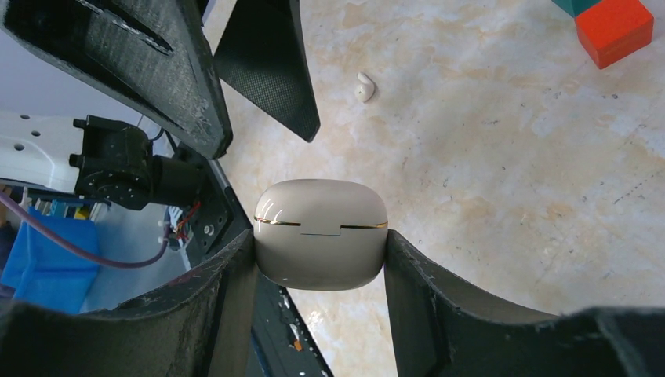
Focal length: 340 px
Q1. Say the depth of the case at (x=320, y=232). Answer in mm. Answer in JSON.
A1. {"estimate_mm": 126}

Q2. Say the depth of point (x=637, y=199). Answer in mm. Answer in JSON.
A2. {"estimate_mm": 177}

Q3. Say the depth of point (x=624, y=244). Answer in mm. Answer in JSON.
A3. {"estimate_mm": 177}

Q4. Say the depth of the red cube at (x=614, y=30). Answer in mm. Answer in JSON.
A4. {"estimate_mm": 176}

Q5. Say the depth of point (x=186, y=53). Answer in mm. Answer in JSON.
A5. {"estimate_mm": 106}

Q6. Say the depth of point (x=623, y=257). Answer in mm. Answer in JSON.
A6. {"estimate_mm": 177}

